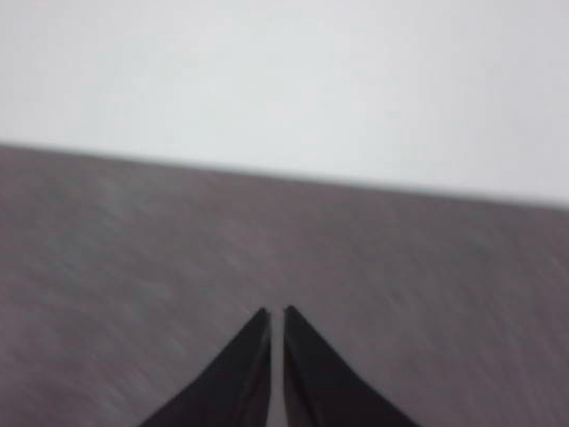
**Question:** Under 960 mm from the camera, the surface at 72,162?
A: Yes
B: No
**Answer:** A

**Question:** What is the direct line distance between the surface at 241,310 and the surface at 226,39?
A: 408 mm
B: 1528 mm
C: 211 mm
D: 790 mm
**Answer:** A

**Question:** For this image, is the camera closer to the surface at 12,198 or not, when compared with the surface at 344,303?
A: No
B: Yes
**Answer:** A

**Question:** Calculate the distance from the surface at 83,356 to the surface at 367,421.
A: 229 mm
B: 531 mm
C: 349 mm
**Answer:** C

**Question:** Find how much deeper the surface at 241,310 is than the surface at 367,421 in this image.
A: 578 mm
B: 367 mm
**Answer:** B

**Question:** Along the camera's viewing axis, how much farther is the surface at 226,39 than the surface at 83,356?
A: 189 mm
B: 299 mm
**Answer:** B

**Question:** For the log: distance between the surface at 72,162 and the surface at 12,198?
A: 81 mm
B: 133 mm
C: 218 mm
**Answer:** B

